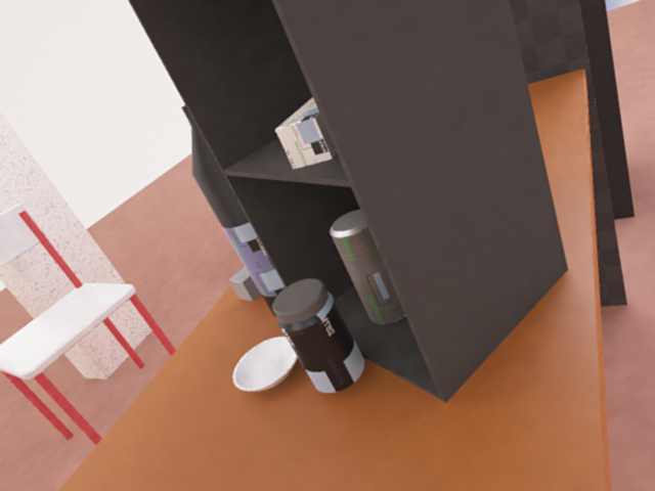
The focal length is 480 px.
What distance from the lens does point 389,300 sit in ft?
1.805

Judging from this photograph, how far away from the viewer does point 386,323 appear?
566mm

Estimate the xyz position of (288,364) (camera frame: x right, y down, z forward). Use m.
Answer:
(-0.048, 0.145, 0.585)

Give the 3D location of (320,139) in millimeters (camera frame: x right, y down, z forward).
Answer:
(-6, -89, 403)

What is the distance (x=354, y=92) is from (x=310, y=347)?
0.845 feet

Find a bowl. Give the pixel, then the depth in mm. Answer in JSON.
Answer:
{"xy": [265, 365], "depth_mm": 602}

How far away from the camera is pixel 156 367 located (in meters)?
2.095

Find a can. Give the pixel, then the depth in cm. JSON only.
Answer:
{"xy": [366, 268], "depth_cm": 52.9}

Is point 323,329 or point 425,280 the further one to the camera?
point 323,329

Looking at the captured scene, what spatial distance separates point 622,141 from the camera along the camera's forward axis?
5.027 ft

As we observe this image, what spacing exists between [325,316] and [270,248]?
0.150 m

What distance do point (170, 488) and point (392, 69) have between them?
0.458 meters

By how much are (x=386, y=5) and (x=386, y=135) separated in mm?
89

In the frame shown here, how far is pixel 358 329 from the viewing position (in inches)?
23.01

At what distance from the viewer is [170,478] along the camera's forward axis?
0.508 m

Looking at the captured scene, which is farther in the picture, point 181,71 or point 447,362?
point 181,71

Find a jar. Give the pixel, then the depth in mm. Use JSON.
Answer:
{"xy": [318, 336], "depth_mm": 476}

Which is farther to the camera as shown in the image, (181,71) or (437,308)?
(181,71)

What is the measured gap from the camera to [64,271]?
1906 millimetres

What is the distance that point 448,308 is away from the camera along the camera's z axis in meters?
0.428

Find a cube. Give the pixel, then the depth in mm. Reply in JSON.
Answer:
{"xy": [245, 285], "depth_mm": 750}
